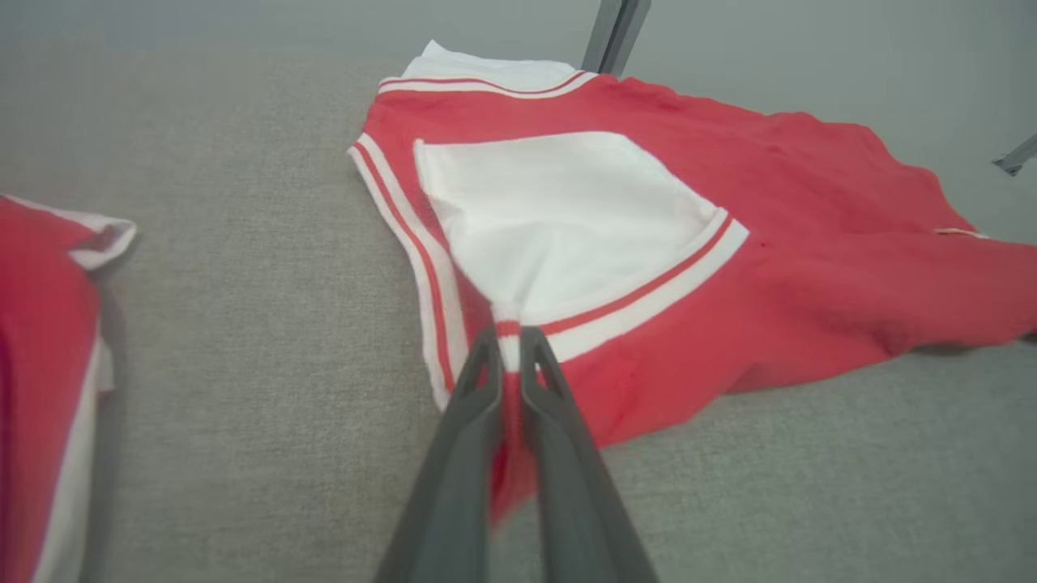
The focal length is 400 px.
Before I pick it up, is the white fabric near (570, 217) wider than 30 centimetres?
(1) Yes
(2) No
2
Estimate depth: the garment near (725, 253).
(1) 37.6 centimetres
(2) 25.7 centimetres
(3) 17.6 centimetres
3
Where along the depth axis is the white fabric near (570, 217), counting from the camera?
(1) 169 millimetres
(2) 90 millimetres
1
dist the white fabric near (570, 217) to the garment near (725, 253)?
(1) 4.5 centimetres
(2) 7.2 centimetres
2
